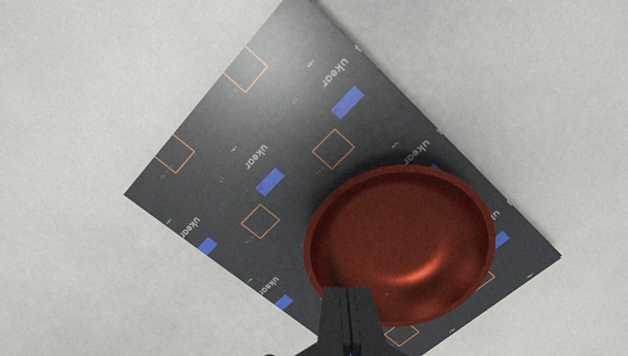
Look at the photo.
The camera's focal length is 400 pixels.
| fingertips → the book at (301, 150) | 6.8cm |
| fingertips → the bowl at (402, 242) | 5.9cm |
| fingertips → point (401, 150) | 7.0cm |
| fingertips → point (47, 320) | 19.3cm |
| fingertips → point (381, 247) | 5.5cm |
